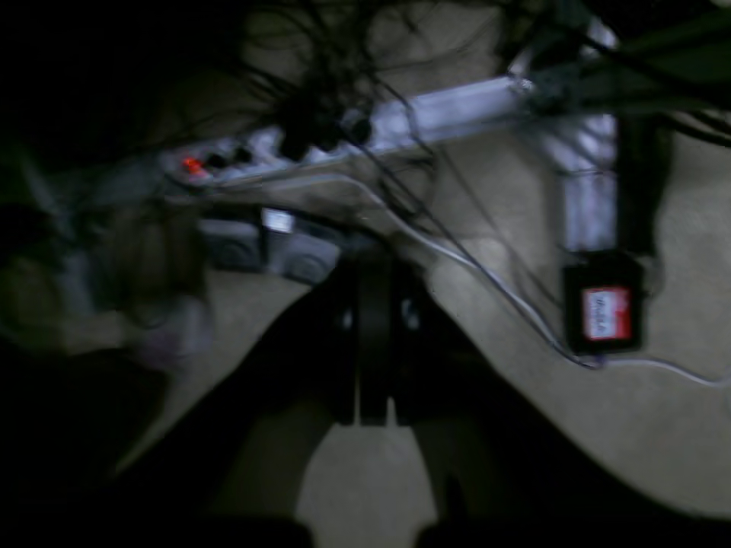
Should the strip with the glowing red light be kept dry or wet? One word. Dry
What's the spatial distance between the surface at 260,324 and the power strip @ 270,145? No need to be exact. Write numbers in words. thirty-two centimetres
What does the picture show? A dark, blurry view of a floor with tangled cables, a long pale strip with a glowing red light, and a black box with a red-and-white label, with the dark gripper in the foreground.
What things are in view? Cables, a power strip with a red light, dark adapter-like blocks, a black box with a red-and-white label, and a dark gripper.
